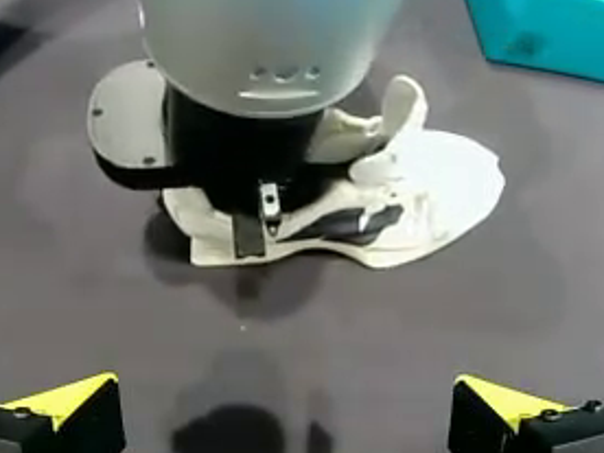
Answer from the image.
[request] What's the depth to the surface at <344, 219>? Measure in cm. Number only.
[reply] 34.3
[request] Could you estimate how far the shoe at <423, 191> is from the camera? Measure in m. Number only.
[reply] 0.351
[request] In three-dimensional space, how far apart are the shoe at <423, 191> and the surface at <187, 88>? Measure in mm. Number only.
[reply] 239
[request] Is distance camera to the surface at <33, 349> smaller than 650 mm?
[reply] yes
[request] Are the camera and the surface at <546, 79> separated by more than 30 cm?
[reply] yes
